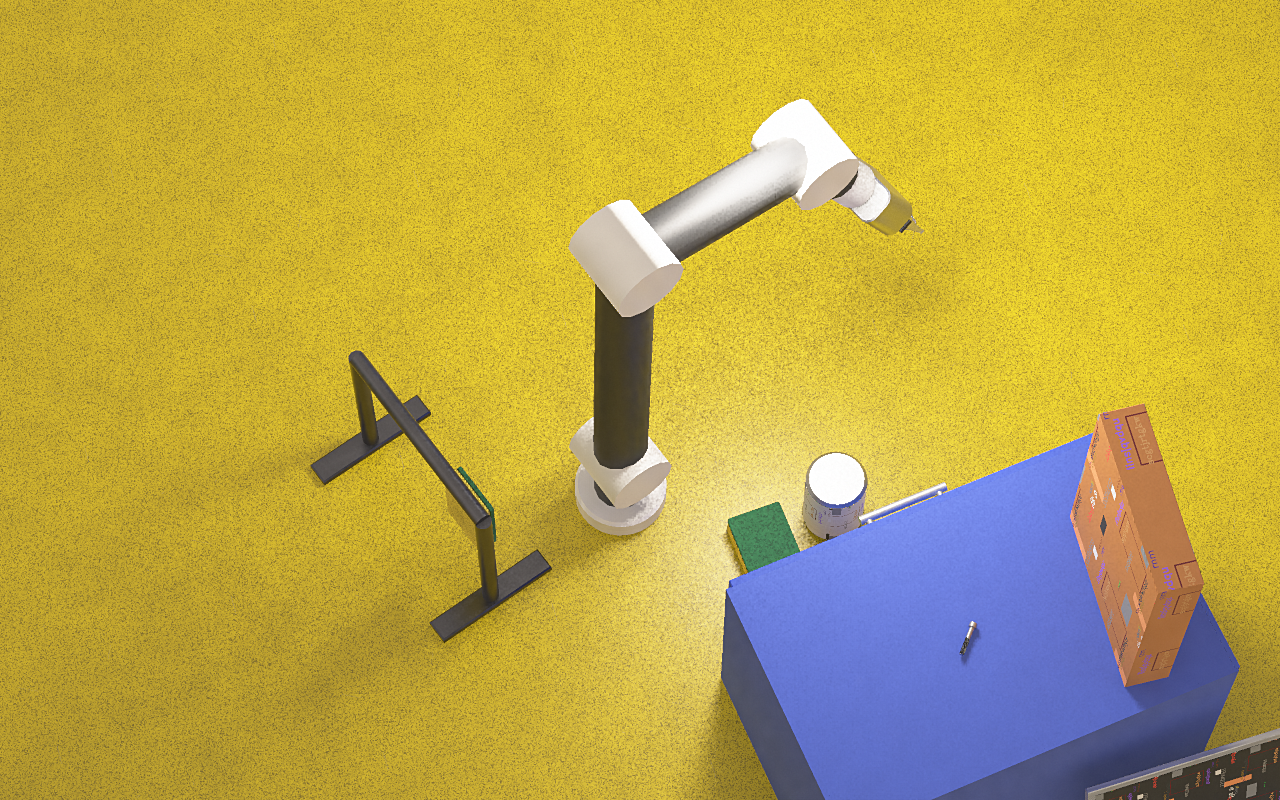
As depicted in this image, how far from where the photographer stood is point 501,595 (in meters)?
4.456

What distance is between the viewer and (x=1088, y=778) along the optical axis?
13.978ft

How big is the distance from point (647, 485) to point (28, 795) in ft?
2.691

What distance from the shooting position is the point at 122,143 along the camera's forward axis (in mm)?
4720

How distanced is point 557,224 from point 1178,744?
1.032 meters

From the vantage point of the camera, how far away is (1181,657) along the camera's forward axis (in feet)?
13.523

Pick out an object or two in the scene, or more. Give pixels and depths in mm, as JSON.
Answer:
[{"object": "can", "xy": [834, 494], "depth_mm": 4403}]

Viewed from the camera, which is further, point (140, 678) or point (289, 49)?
point (289, 49)

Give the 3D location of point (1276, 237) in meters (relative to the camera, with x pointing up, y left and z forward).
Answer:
(0.205, -0.805, 4.664)

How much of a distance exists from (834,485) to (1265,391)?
0.581 m

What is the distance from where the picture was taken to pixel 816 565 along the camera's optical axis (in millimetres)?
4167

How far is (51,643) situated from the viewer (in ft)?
14.583

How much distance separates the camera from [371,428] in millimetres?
4491

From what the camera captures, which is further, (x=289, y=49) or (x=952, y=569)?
(x=289, y=49)

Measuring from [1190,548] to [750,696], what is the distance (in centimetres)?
63.6

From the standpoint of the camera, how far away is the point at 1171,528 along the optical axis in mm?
3871

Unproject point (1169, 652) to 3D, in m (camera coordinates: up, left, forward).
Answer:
(-0.276, -0.579, 4.032)

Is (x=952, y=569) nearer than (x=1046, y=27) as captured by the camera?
Yes
